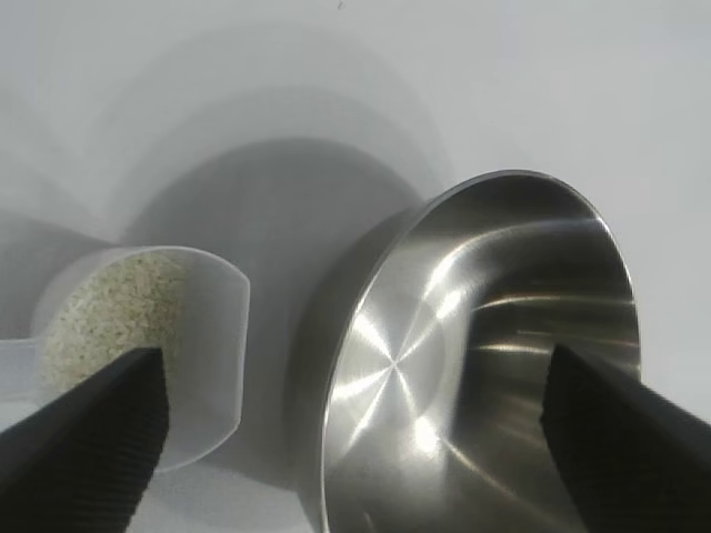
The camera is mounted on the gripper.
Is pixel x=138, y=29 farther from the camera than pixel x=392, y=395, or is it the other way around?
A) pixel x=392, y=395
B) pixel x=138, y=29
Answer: A
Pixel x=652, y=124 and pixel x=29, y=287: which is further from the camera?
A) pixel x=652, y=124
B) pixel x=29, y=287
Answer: A
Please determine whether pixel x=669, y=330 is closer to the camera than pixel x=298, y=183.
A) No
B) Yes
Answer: A
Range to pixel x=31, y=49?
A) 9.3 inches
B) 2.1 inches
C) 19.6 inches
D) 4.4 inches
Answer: A
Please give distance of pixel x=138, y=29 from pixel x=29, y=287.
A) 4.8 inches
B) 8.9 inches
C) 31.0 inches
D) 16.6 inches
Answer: A
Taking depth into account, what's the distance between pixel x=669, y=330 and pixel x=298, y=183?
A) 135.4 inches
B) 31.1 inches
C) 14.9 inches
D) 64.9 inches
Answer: C
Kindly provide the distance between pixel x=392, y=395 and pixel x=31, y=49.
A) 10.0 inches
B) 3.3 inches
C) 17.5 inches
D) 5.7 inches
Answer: A
